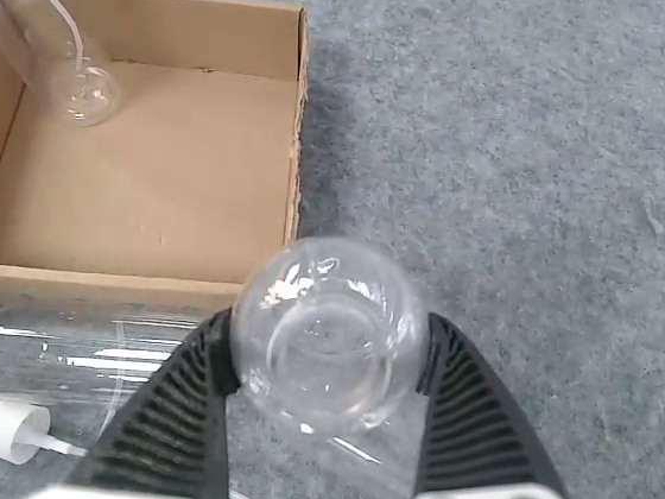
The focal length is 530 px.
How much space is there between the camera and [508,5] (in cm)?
40.7

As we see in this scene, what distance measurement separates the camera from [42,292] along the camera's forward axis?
249 millimetres

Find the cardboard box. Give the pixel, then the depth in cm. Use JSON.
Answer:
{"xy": [140, 163], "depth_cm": 31.8}

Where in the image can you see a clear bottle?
[325,333]

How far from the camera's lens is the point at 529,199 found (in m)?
0.34

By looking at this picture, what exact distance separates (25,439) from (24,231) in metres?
0.11

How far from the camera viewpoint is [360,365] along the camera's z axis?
12.4 cm

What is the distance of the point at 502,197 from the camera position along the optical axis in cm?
33.5

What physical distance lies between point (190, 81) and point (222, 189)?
8.2 centimetres

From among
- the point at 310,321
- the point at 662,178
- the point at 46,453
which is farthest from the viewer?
the point at 662,178

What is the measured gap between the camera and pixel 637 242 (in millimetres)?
327

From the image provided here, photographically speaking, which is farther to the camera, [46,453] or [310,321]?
[46,453]

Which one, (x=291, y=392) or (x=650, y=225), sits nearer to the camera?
(x=291, y=392)

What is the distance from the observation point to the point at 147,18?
1.041 ft

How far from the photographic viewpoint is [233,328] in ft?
0.41

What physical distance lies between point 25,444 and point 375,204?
0.22m

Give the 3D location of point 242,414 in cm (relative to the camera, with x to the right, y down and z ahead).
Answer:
(-4.5, 8.2, 27.1)

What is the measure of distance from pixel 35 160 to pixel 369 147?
0.20 metres

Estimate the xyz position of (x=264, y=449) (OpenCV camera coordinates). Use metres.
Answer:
(-0.033, 0.098, 0.265)
